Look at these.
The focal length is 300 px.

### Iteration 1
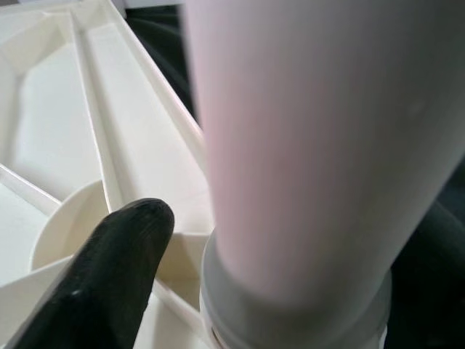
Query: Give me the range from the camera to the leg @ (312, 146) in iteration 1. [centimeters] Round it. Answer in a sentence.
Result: The distance between the lens and the leg @ (312, 146) in iteration 1 is 6cm.

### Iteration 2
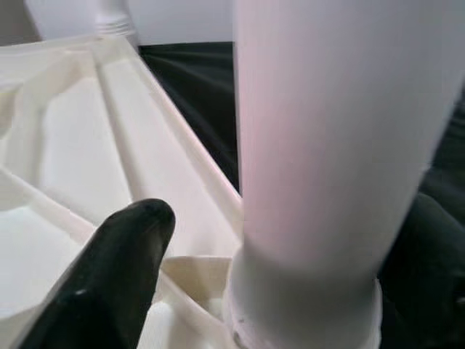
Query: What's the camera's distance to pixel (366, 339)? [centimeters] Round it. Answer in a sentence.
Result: The z-distance from the camera to pixel (366, 339) is 7cm.
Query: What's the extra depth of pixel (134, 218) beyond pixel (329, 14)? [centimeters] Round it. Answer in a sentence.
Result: Along the optical axis, pixel (134, 218) is offset behind pixel (329, 14) by 3cm.
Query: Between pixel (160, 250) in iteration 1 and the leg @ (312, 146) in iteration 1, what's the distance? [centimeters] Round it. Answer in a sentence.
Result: Going straight from pixel (160, 250) in iteration 1 to the leg @ (312, 146) in iteration 1 covers 5cm.
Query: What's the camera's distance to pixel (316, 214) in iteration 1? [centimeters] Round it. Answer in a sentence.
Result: The photo places pixel (316, 214) in iteration 1 at a depth of 6cm.

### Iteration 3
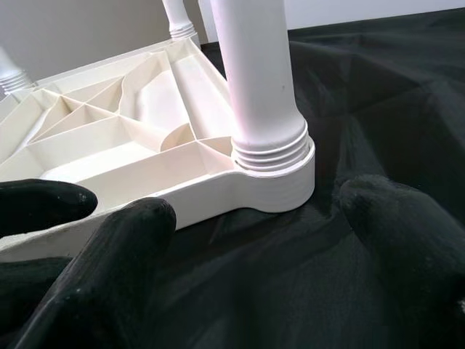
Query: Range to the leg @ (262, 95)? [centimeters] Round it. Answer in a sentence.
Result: The distance between the lens and the leg @ (262, 95) is 14cm.

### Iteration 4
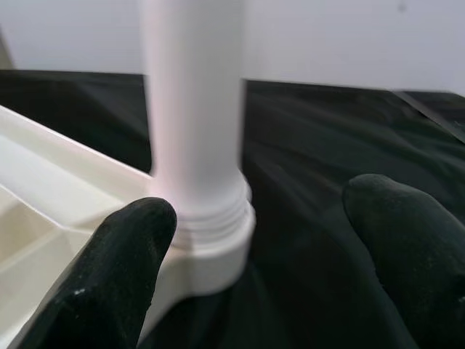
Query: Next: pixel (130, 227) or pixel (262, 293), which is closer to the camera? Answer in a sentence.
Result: Looking at pixel (130, 227) and pixel (262, 293), what sits nearer the lens is pixel (130, 227).

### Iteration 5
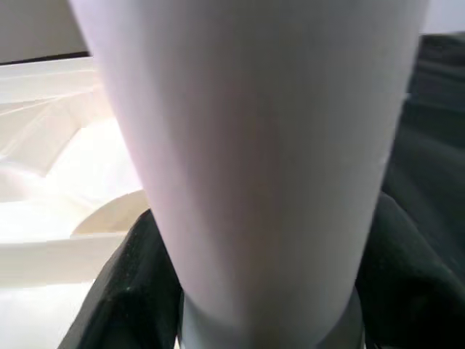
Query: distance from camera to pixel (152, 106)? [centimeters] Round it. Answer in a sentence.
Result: As far as I can tell, pixel (152, 106) is 5cm from the camera.
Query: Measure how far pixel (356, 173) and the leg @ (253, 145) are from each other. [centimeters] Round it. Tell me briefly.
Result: Straight-line distance, pixel (356, 173) to the leg @ (253, 145): 2cm.
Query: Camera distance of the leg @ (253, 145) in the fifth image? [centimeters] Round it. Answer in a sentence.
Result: Relative to the camera, the leg @ (253, 145) in the fifth image sits at a depth of 5cm.
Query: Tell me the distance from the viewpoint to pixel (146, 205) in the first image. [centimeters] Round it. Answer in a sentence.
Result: Pixel (146, 205) in the first image lies at roughly 9cm from the camera.
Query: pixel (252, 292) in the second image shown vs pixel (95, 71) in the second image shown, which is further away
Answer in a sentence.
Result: Seen from the camera, of pixel (252, 292) in the second image shown and pixel (95, 71) in the second image shown the further one is pixel (95, 71) in the second image shown.
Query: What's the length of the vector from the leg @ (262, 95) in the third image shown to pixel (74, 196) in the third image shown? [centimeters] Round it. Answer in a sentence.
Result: A straight line from the leg @ (262, 95) in the third image shown to pixel (74, 196) in the third image shown would be 10cm long.
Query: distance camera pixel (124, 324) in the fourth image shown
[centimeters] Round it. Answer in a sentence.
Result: Pixel (124, 324) in the fourth image shown has a depth from the camera of 6cm.
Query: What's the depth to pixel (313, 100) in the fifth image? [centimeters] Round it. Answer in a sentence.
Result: The distance from the camera to pixel (313, 100) in the fifth image is 5cm.
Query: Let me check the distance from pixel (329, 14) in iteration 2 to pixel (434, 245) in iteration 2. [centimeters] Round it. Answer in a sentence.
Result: The distance separating pixel (329, 14) in iteration 2 and pixel (434, 245) in iteration 2 is roughly 5cm.
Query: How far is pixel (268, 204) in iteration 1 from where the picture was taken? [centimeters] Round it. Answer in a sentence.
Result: The depth of pixel (268, 204) in iteration 1 is 7cm.
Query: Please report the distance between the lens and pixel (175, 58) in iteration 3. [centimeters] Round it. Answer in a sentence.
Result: From the lens, pixel (175, 58) in iteration 3 is about 45cm away.
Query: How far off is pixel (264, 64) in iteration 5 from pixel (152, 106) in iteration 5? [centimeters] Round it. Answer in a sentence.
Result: The vector from pixel (152, 106) in iteration 5 to pixel (264, 64) in iteration 5 has a length of 2cm.
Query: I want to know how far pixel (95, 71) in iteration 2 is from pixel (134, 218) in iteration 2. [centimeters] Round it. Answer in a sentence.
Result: The real-world distance between pixel (95, 71) in iteration 2 and pixel (134, 218) in iteration 2 is approximately 41cm.
